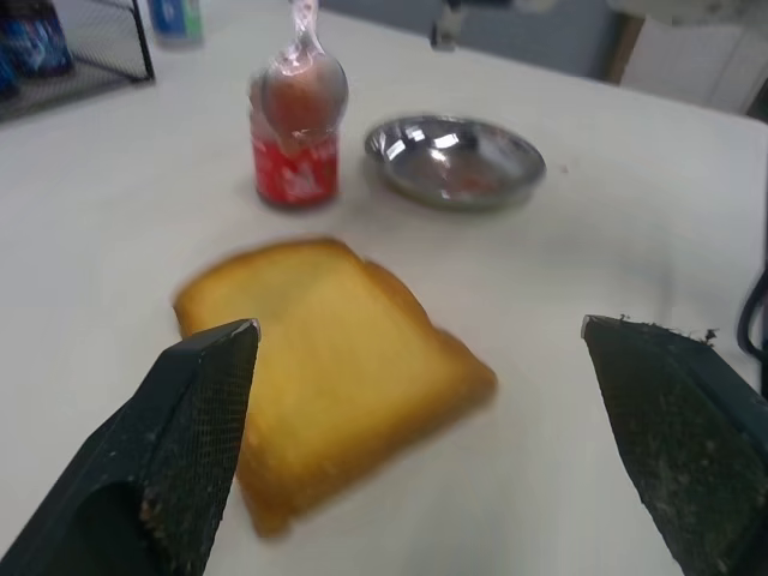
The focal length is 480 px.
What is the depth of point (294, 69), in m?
0.28
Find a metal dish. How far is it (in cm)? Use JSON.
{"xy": [456, 160], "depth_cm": 39.6}
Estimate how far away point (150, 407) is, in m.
0.06
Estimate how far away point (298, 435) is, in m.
0.18
